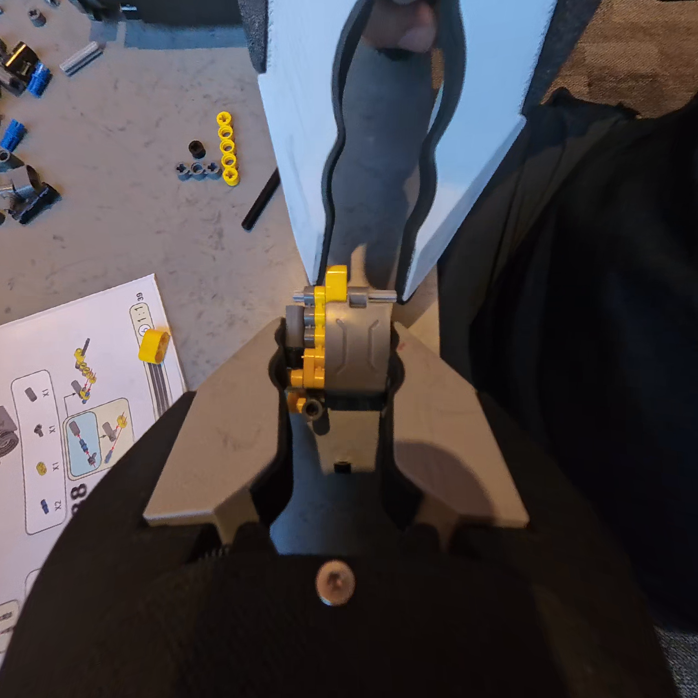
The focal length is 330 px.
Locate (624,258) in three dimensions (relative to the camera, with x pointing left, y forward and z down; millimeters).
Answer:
(-130, 160, -43)

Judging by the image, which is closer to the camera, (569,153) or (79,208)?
(79,208)

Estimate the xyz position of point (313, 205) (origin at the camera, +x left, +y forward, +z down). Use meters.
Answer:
(0.012, 0.106, -0.046)

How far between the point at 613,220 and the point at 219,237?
0.657ft

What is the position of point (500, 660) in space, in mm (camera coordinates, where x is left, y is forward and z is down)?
(-20, 43, 40)

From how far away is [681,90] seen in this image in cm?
95.7

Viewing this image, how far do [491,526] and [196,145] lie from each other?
20.4cm

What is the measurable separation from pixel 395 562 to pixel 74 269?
0.642 ft

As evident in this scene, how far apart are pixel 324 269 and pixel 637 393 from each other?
15.1cm

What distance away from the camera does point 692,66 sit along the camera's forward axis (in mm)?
966

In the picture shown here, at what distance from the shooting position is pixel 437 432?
0.08 metres

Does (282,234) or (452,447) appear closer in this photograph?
(452,447)

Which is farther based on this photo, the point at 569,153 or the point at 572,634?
the point at 569,153

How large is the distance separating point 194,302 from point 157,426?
0.307 feet

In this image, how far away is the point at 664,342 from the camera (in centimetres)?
14.3

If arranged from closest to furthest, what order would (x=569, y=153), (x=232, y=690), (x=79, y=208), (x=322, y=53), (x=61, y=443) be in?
(x=232, y=690), (x=322, y=53), (x=61, y=443), (x=79, y=208), (x=569, y=153)

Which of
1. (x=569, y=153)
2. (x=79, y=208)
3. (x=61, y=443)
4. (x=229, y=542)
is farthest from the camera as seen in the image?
(x=569, y=153)

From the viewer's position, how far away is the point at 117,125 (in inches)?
6.81

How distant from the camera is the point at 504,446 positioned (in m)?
0.08

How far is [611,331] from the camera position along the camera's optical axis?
16.3cm

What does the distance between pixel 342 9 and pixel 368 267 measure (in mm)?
91

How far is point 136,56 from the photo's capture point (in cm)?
17.9

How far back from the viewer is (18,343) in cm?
15.4
